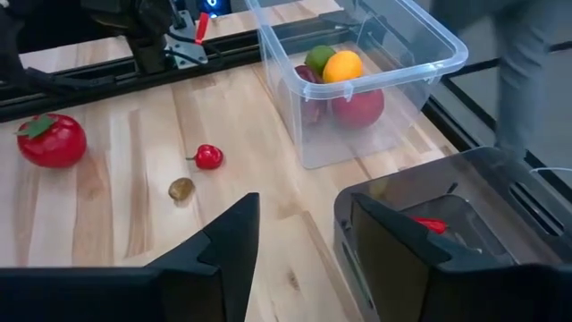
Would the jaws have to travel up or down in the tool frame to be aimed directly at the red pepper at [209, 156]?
For pointing at the red pepper at [209, 156], the required vertical shift in the tool frame is down.
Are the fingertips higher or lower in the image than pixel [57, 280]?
In the image, the fingertips appear higher than pixel [57, 280].
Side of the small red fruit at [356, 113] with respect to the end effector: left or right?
Right, no doubt.
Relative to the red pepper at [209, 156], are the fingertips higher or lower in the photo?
The fingertips are lower in the photo.
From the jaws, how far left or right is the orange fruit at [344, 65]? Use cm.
7.7 centimeters to the right to line up with the orange fruit at [344, 65].
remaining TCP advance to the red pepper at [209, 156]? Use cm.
Still 25.0 centimeters.
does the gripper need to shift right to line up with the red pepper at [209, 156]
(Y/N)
N
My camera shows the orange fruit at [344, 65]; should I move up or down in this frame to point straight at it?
Shift up.
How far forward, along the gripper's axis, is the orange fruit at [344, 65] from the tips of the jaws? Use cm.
That'd be 34.9 centimeters.
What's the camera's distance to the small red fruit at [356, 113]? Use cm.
It's 30.4 centimeters away.
